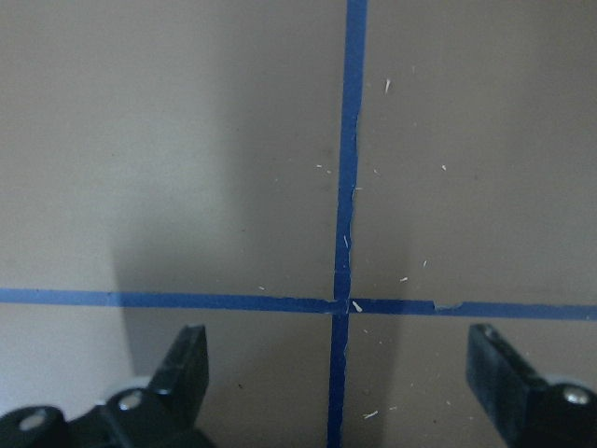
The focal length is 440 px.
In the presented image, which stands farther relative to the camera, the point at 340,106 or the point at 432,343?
the point at 432,343

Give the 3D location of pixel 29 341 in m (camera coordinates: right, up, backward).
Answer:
(-0.177, -0.076, -0.278)

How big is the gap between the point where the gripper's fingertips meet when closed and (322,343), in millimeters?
114

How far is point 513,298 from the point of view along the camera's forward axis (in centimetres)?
25.3

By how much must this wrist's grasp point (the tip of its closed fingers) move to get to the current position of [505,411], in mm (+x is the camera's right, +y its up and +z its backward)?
(40, -10, 46)

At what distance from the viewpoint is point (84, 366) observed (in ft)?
0.923

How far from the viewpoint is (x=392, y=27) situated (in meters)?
0.213

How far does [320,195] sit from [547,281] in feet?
0.455

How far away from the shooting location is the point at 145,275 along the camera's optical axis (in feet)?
0.853

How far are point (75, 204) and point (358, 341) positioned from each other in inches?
7.26

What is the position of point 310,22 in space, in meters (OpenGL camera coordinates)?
(0.002, 0.098, -0.215)

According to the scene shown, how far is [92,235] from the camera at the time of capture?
254mm

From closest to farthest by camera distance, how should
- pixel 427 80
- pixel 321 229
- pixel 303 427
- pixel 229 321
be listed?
pixel 427 80 < pixel 321 229 < pixel 229 321 < pixel 303 427

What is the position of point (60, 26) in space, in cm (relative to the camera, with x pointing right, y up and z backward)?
(-12.5, 10.0, -22.1)

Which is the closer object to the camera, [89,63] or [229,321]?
[89,63]

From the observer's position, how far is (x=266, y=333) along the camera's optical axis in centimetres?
26.8

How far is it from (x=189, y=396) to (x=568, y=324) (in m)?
0.230

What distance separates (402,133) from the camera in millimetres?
228

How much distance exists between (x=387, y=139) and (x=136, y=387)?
17.1 cm

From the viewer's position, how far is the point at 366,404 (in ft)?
0.917

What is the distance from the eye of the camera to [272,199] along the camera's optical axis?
24.2 cm

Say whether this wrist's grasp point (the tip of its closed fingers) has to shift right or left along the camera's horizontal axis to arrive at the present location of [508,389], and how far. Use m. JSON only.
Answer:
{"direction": "right", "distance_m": 0.041}

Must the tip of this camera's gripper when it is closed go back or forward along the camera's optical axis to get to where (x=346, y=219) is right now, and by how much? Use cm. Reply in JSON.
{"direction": "forward", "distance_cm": 8.4}

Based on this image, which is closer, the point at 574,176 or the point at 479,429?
the point at 574,176

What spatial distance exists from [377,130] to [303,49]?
5.5 cm

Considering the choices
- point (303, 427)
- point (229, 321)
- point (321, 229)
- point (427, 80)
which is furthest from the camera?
point (303, 427)

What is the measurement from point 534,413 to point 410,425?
211mm
